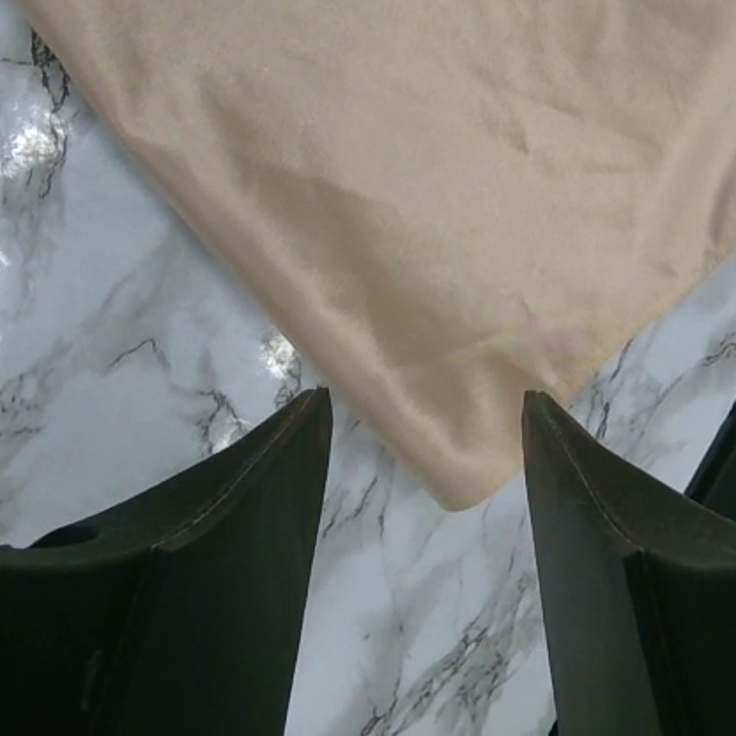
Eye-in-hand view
How far should the hand move laterally to line up with the cloth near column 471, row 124, in cm? Digits only. Count right as positive.
1.2

Project the fingertip-to-cloth vector onto the approach axis: how long is it, in cm? Digits only.
12.3

